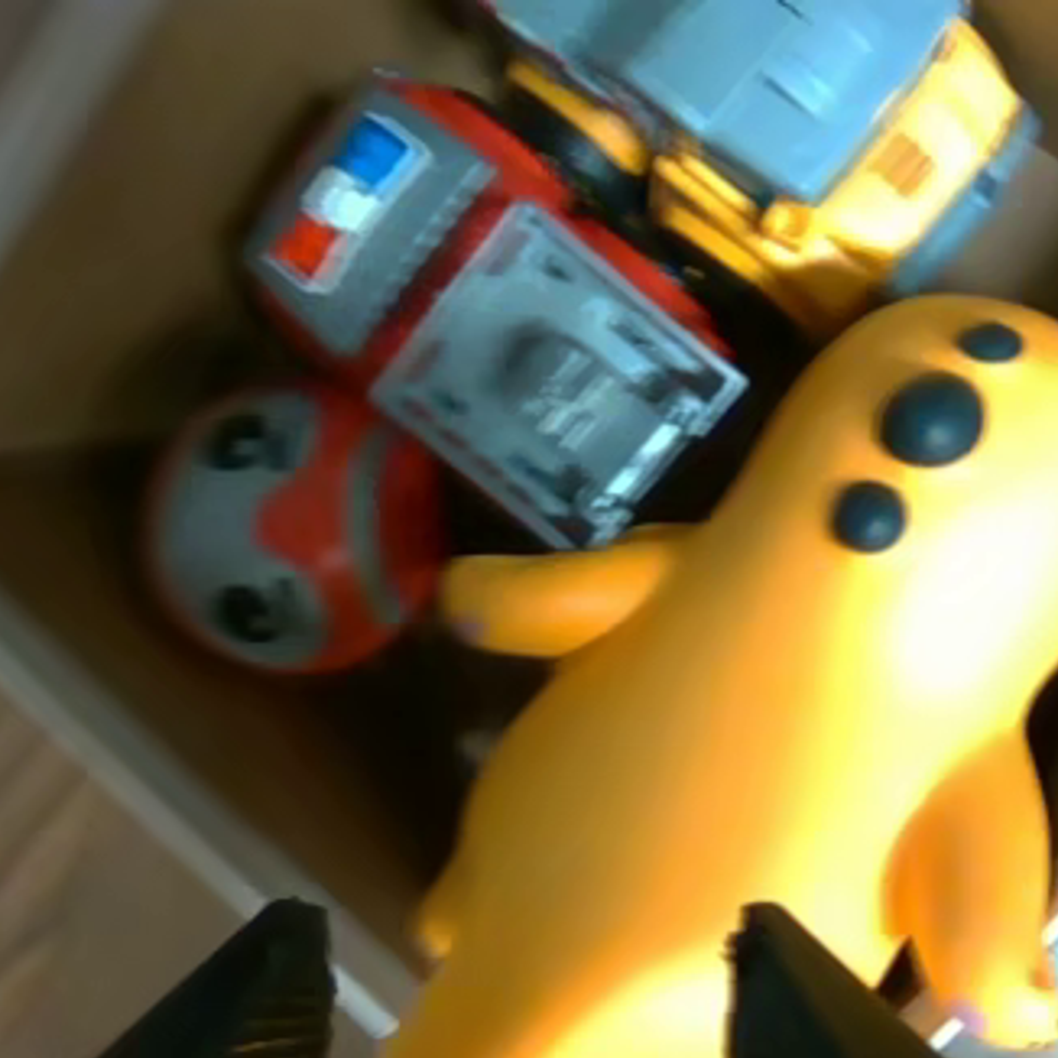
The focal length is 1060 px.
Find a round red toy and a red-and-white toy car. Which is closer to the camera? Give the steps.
Round red toy: at (261, 533), depth ~ 19.1 cm
Red-and-white toy car: at (488, 309), depth ~ 17.1 cm
Compare the depths: 17.1 < 19.1
Closer: red-and-white toy car
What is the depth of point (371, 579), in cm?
19.4
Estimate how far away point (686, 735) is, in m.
0.150
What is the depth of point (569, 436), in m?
0.170
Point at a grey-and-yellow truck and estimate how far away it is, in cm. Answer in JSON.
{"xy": [767, 95], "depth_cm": 15.8}
